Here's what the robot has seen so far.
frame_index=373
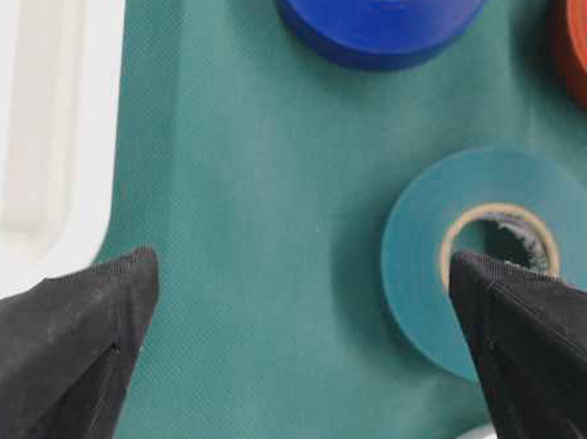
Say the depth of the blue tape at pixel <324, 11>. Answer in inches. 10.3in
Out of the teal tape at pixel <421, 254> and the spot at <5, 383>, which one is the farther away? The teal tape at pixel <421, 254>
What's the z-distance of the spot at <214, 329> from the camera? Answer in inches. 10.2in
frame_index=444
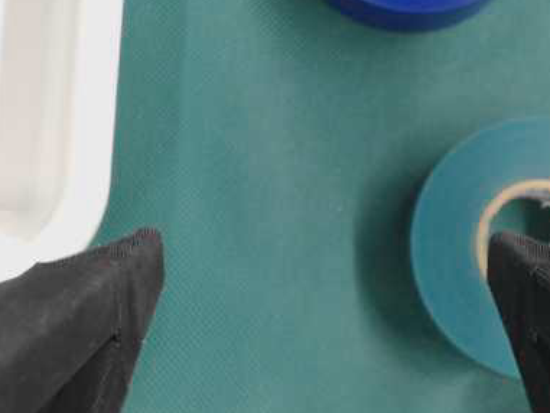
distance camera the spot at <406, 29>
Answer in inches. 10.7in
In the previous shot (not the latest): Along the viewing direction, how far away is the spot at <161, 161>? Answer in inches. 10.5in
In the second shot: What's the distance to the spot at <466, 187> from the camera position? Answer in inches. 9.9in
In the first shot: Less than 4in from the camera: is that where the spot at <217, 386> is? No
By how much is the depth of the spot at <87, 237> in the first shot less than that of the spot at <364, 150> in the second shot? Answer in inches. 1.9in
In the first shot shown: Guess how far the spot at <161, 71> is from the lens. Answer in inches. 10.7in
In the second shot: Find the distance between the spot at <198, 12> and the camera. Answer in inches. 10.8in
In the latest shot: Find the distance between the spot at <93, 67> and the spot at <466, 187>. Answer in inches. 4.1in
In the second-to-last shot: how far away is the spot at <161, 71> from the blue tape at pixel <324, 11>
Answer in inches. 2.2in
